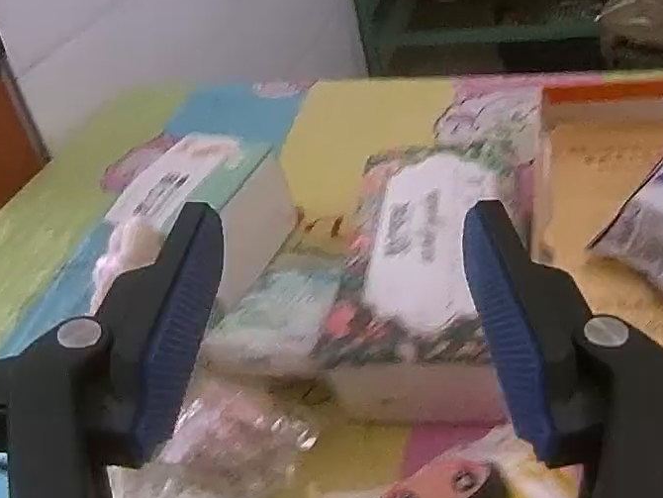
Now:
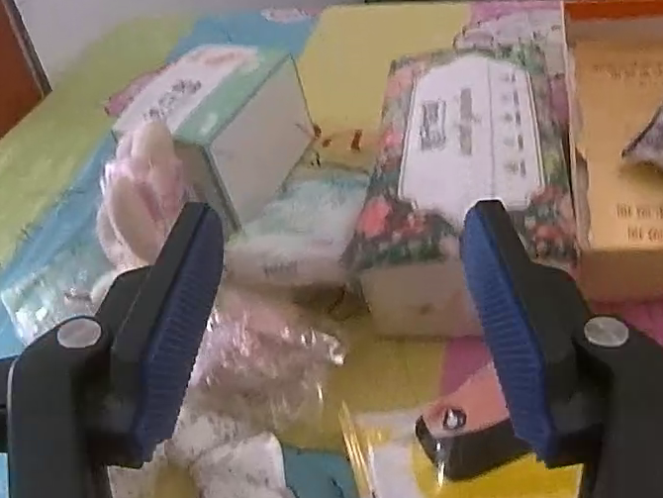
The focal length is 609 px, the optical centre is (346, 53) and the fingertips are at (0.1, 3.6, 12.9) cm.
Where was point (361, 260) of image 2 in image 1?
[327, 360]
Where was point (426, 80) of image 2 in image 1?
[398, 180]
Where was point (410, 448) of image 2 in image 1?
out of view
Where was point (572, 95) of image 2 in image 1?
[544, 182]
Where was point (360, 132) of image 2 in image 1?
[341, 218]
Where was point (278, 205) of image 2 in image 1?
[257, 297]
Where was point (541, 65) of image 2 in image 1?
[511, 161]
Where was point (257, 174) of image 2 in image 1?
[239, 266]
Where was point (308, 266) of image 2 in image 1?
[280, 360]
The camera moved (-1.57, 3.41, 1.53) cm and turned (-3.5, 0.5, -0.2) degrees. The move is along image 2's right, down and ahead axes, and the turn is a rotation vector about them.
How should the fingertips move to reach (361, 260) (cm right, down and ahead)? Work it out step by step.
Match in image 1: (327, 360)
Lens distortion: too large to triangulate
Depth ≈ 21.7 cm
Right of the camera ≈ 0.6 cm
Down from the camera ≈ 7.7 cm
From the fingertips = (right, down, depth) − fingertips = (0.6, 7.7, 21.7) − (0.1, 3.6, 12.9) = (0.5, 4.1, 8.8) cm
Would the fingertips close on that exact spot? no
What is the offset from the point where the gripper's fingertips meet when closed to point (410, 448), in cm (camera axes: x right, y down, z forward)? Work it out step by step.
Match in image 1: out of view, so can't triangulate
Depth ≈ 17.6 cm
Right of the camera ≈ 2.2 cm
Down from the camera ≈ 13.5 cm
From the fingertips = (right, down, depth) − fingertips = (2.2, 13.5, 17.6) − (0.1, 3.6, 12.9) = (2.1, 9.9, 4.7) cm
Would the fingertips close on that exact spot? no
